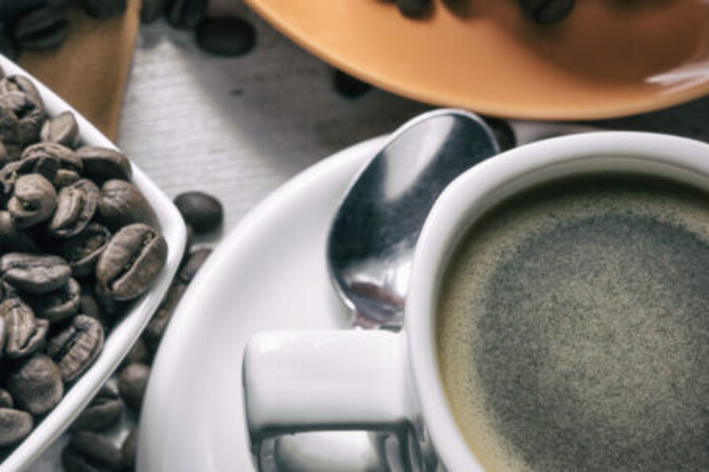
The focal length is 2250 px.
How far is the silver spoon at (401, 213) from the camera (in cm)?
35.9
